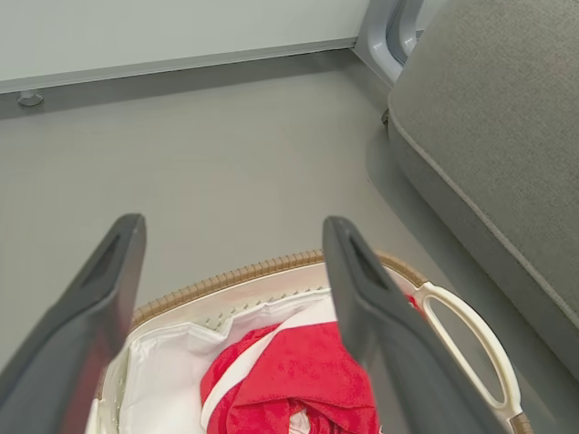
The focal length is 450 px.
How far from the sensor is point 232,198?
0.609 metres

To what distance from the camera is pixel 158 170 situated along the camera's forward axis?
24.02 inches

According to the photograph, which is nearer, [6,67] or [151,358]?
[151,358]

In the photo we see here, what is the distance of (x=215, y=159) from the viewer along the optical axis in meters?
0.648

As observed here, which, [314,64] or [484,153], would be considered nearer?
[484,153]

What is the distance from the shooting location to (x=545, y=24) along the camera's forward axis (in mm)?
436

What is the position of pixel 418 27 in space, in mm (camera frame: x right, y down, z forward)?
(238, -354, 863)

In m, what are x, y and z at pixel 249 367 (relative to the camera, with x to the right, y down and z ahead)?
(-0.034, 0.130, 0.386)

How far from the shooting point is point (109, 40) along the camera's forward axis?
58.0cm

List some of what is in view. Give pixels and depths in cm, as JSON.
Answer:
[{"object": "red clothing", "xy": [293, 402], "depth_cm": 38.1}]

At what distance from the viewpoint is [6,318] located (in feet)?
1.434

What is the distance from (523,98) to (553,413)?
34.2 cm

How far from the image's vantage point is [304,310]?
42.9 centimetres

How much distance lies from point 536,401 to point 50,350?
1.930ft

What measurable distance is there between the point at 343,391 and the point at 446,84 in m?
0.349

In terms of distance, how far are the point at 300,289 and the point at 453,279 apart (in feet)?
0.901

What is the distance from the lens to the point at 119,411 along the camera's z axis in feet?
1.058

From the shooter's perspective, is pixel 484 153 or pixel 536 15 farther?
pixel 484 153
